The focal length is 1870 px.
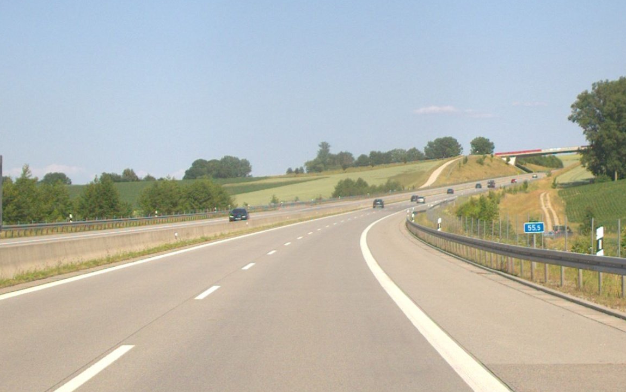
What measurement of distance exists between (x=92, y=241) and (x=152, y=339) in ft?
99.8

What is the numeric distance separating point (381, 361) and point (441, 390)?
316 centimetres

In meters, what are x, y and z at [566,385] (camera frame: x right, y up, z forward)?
(2.34, -1.73, 17.14)

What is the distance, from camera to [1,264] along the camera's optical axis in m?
39.0

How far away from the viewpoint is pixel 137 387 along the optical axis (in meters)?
16.7

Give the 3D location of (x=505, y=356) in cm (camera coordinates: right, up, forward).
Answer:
(211, -175, 2043)

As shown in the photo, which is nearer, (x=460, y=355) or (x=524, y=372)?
(x=524, y=372)

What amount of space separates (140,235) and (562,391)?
4923 cm

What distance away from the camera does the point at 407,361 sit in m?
19.7

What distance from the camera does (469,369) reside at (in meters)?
18.9

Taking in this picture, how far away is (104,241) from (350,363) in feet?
121

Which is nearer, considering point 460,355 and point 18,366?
point 18,366

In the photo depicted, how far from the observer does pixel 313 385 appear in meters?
16.9

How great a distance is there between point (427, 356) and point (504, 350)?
4.64 ft

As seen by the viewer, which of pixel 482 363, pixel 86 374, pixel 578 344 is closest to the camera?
pixel 86 374

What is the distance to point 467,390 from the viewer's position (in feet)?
54.8

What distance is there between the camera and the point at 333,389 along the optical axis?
16.6 m

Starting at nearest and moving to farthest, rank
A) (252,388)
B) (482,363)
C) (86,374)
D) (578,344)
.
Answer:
(252,388) < (86,374) < (482,363) < (578,344)

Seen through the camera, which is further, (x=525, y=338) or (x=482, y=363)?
(x=525, y=338)

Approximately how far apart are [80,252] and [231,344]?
28998 millimetres

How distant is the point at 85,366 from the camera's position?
18707 mm

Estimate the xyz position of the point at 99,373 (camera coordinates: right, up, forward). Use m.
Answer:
(-2.06, -1.70, 17.96)

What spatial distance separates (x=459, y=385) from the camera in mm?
17127
